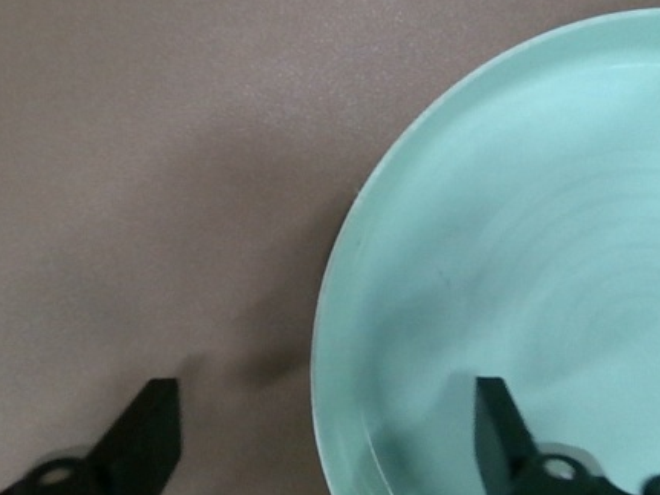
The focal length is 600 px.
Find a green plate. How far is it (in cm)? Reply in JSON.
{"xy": [605, 227], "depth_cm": 16.4}
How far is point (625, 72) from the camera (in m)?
0.16
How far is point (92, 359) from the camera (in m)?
0.17
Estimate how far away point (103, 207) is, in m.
0.16
